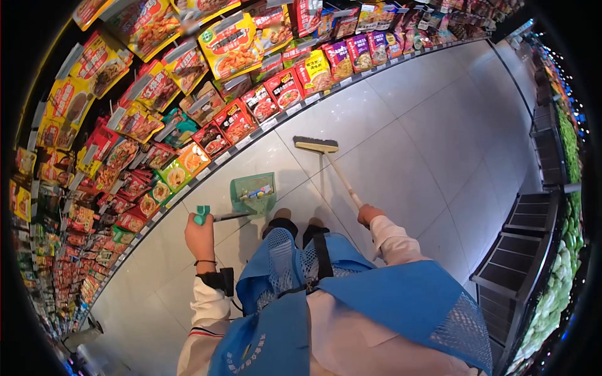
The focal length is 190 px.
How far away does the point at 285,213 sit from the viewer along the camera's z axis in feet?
3.73

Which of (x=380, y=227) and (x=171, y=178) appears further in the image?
(x=171, y=178)

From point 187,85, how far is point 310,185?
0.87 metres

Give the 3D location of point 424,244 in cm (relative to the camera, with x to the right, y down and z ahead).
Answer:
(93.4, 38.0, 124.1)

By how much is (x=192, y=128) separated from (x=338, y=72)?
0.87m

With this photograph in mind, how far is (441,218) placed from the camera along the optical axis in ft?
3.99

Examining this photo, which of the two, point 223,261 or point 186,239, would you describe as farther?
point 223,261

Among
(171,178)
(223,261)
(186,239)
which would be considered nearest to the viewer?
(186,239)

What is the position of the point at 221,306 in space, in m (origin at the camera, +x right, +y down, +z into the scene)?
(-0.161, 0.219, 0.305)

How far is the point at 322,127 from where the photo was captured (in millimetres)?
1182

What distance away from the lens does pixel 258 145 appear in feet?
3.88

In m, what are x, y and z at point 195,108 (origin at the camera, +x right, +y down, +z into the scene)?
(-0.425, -0.341, 0.614)

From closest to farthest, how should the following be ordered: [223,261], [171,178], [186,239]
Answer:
[186,239]
[171,178]
[223,261]

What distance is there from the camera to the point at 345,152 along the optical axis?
1175 mm

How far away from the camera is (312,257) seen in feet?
1.23

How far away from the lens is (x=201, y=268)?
0.35m

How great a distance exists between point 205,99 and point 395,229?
2.499 ft

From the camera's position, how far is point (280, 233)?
52.4 centimetres

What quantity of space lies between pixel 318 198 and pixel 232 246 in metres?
0.62

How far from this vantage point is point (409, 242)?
0.35m

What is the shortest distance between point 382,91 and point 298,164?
86.7cm

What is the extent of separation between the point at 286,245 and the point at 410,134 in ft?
3.92

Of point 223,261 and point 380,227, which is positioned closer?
point 380,227
